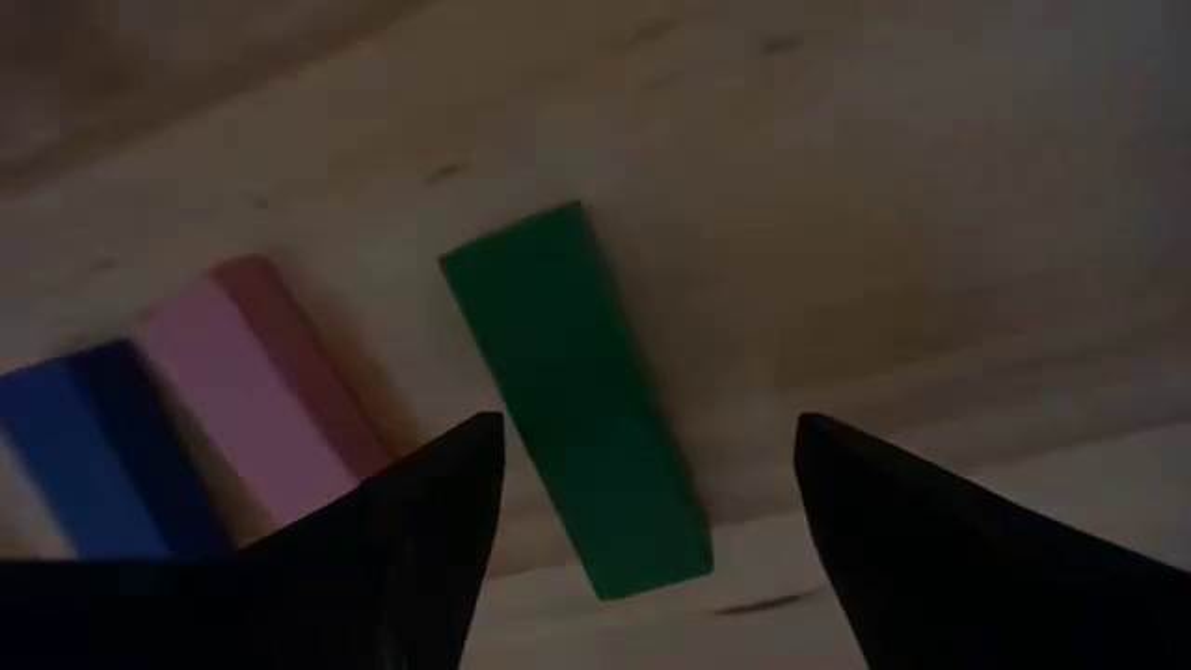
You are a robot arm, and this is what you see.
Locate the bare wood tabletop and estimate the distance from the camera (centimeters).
(894, 224), 10.7 centimetres
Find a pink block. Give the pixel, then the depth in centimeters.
(276, 401), 12.4 centimetres
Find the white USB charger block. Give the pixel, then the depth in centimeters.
white USB charger block not found
